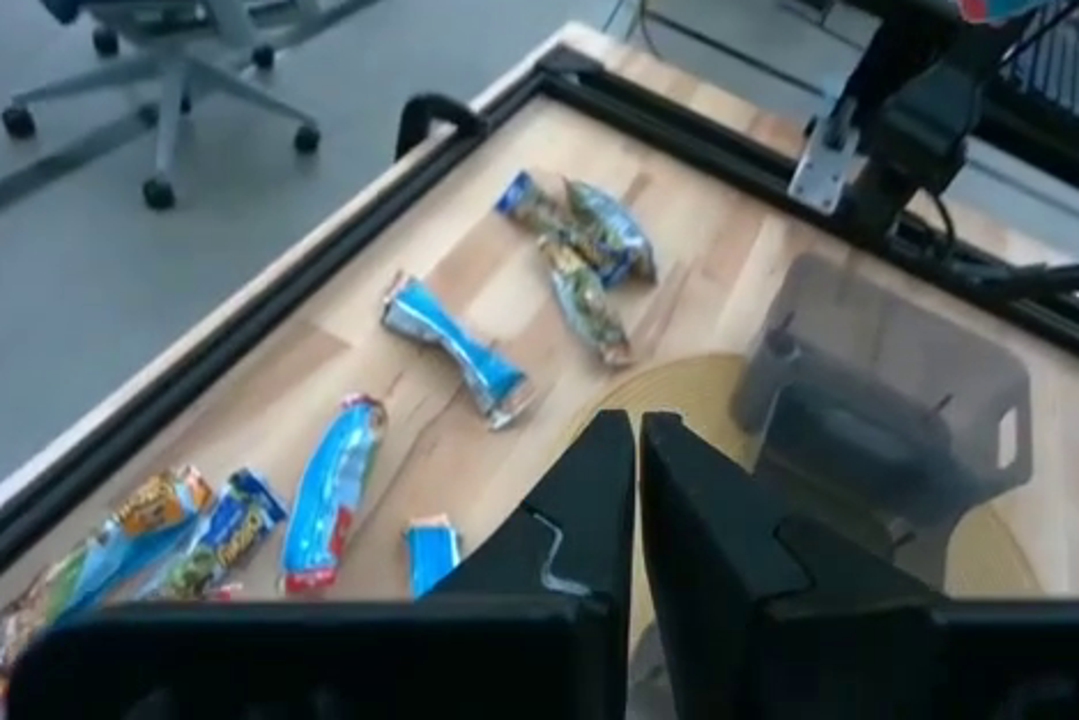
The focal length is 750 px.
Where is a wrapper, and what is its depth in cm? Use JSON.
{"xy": [327, 498], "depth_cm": 41.9}
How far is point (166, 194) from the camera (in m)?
1.646
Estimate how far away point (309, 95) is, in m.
2.048
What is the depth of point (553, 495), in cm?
7.7
